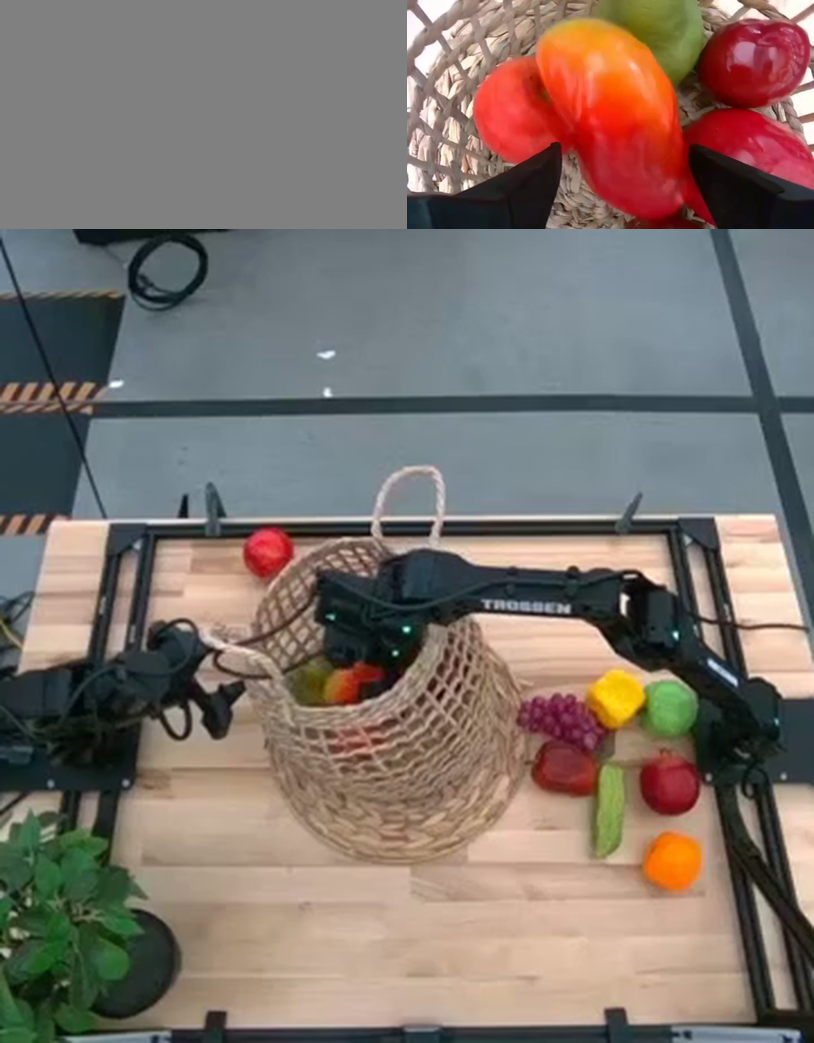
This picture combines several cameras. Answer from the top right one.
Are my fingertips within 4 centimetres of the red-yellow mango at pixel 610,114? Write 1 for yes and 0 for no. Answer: 1
